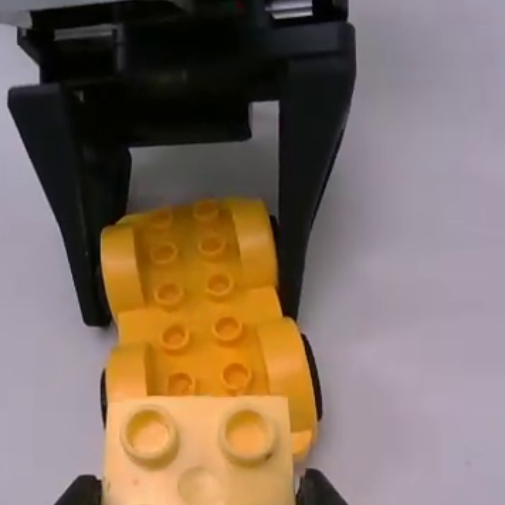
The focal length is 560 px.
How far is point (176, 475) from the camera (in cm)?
9.1
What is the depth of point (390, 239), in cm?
20.4
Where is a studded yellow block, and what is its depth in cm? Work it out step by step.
Location: (189, 270)
Opposite edges: (120, 334), (297, 327)
Size in the image = sqrt((297 - 120)^2 + (334 - 327)^2) = 177 px
Real size ≈ 5.2 cm
Depth = focal length * real size / size in the image = 560 * 5.2 / 177 = 16.5 cm
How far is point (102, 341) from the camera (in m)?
0.198
